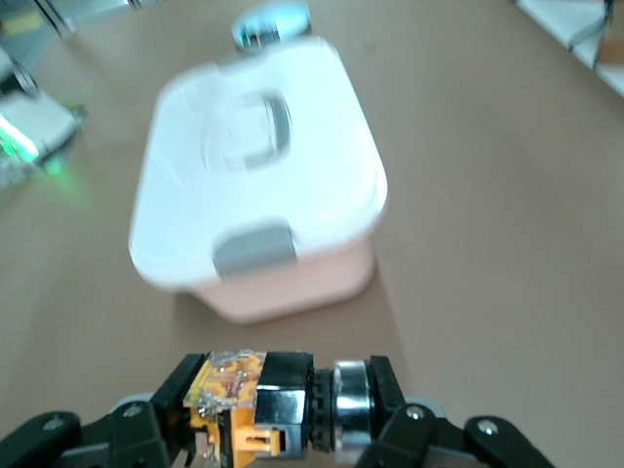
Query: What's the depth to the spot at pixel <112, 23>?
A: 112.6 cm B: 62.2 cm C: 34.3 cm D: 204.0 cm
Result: A
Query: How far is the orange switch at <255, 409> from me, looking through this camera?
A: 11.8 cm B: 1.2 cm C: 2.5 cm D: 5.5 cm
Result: A
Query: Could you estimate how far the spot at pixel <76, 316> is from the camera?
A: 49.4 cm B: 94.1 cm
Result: A
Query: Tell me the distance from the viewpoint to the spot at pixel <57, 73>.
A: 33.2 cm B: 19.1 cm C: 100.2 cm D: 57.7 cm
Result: C
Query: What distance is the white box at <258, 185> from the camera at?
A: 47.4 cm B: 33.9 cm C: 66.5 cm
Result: B
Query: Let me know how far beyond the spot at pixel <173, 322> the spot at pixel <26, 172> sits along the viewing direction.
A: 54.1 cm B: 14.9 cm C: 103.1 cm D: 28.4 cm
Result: D
